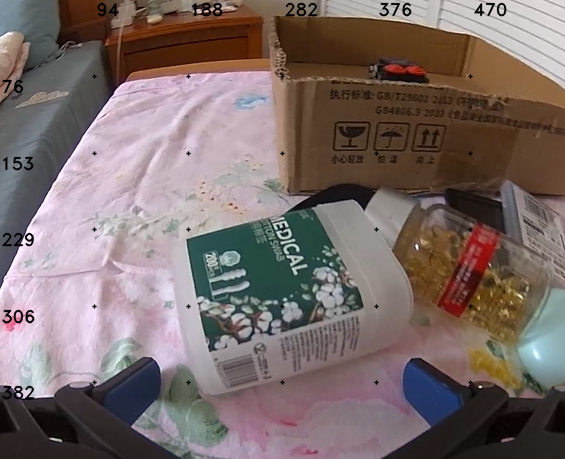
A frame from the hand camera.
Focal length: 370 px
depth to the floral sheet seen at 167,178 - 9.7 inches
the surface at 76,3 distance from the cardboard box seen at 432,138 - 49.1 inches
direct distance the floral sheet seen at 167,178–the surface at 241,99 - 5.4 inches
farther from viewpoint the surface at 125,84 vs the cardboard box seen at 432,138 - the surface at 125,84
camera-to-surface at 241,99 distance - 13.4 inches
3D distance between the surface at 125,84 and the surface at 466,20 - 26.0 inches
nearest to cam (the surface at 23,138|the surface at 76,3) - the surface at 23,138
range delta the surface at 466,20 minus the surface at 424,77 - 12.1 inches
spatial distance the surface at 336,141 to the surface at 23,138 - 22.4 inches
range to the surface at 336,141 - 8.0 inches
